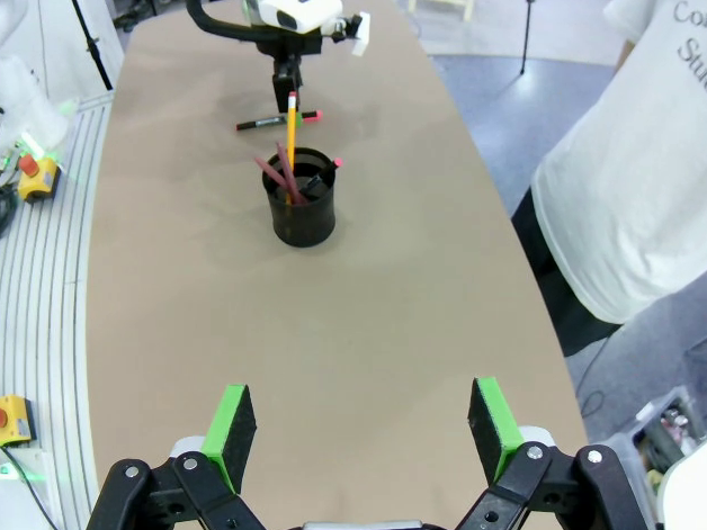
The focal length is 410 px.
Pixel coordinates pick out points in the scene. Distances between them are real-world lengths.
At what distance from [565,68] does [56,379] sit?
2.961 metres

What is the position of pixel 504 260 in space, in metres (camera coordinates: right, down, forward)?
(0.204, -0.007, 0.524)

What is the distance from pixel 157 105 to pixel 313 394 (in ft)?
1.819

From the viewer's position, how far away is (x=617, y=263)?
0.539 meters

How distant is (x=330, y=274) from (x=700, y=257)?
0.536 metres

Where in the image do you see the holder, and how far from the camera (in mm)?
[301, 198], 453 mm

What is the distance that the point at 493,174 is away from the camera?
1.784 m

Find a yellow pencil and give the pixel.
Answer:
(292, 143)

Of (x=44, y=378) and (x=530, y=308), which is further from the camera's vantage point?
(x=44, y=378)

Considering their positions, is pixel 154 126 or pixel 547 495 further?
pixel 154 126

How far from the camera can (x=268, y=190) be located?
45.2 cm

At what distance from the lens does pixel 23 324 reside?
1.892 ft

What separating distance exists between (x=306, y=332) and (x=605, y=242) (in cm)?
46.5

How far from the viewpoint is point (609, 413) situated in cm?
132.2

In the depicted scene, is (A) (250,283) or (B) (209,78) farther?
(B) (209,78)

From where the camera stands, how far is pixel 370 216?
1.785 feet

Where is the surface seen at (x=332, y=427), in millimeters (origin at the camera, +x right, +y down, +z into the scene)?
(-23, 179, 426)

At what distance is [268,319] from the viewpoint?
1.564ft

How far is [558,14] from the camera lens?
2567 millimetres
